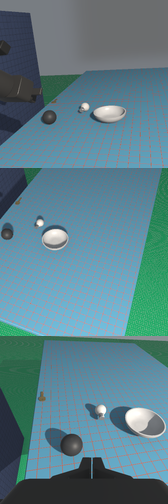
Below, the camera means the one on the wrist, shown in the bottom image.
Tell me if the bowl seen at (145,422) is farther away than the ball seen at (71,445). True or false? true
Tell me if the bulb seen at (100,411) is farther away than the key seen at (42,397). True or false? false
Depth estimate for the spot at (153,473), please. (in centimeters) 24.1 centimeters
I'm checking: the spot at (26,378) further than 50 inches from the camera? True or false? true
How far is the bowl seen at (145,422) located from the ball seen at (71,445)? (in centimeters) 20.6 centimeters
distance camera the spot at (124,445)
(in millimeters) 284 millimeters
